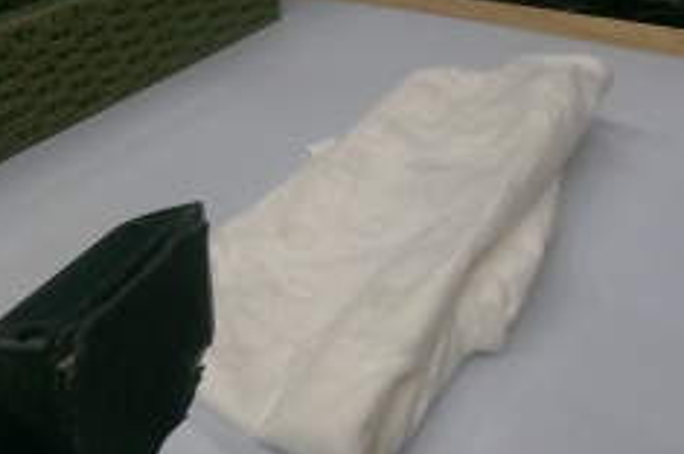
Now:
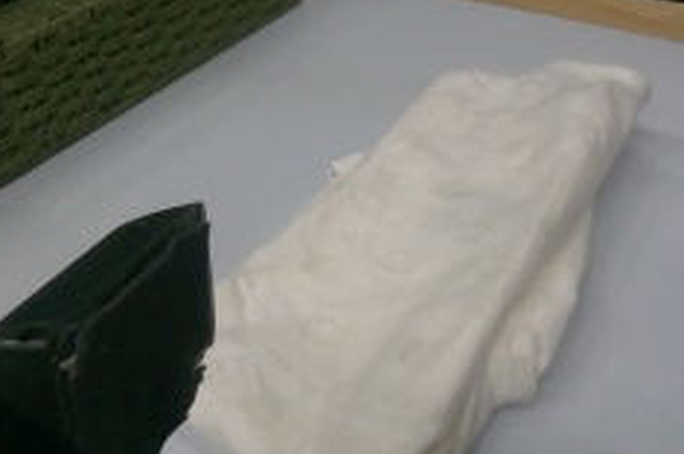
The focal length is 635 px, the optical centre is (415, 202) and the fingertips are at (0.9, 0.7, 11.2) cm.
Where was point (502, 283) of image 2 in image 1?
[472, 233]
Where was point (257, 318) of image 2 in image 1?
[230, 280]
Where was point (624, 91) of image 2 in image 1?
[587, 76]
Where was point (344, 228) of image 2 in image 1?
[319, 200]
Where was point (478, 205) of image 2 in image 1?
[449, 176]
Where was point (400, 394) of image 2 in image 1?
[369, 333]
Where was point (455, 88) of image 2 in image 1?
[428, 81]
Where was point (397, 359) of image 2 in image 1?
[367, 306]
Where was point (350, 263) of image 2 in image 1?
[324, 230]
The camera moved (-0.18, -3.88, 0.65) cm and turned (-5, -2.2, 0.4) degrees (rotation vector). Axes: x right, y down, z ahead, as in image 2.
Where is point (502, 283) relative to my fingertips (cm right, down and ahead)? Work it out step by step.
Same point in image 1: (472, 233)
Lens distortion: small
With the camera's turn undone = (472, 233) rotated by (5, 2.2, -0.4) degrees = (497, 177)
Disparity in y = 177 - 283 = -106 px
Pixels from centre = 177 - 202 = -25 px
Depth = (focal length * move down - pixels from centre * move ahead) / disparity = (635 * (-3.88) - (-25) * 0.65) / (-106) = (-2463.8 - (-16.25)) / (-106) = -2447.55 / (-106) = 23.1 cm
Right of the camera = (x - centre x) * depth / focal length = (502 - 415) * 23.1 / 635 = 3.2 cm
Down from the camera = (y - centre y) * depth / focal length = (283 - 202) * 23.1 / 635 = 2.9 cm
Offset = (right, down, depth) - fingertips = (3.2, 2.9, 23.1) - (0.9, 0.7, 11.2) = (2.3, 2.2, 11.9) cm
Between the fingers? no
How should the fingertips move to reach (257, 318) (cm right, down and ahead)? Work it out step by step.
Same point in image 1: (230, 280)
Lens distortion: small
With the camera's turn undone = (230, 280) rotated by (5, 2.2, -0.4) degrees = (258, 225)
Disparity in y = 225 - 318 = -93 px
Pixels from centre = 225 - 202 = 23 px
Depth = (focal length * move down - pixels from centre * move ahead) / disparity = (635 * (-3.88) - 23 * 0.65) / (-93) = (-2463.8 - 14.95) / (-93) = -2478.75 / (-93) = 26.7 cm
Right of the camera = (x - centre x) * depth / focal length = (257 - 415) * 26.7 / 635 = -6.6 cm
Down from the camera = (y - centre y) * depth / focal length = (318 - 202) * 26.7 / 635 = 4.9 cm
Offset = (right, down, depth) - fingertips = (-6.6, 4.9, 26.7) - (0.9, 0.7, 11.2) = (-7.5, 4.2, 15.5) cm
Between the fingers? no
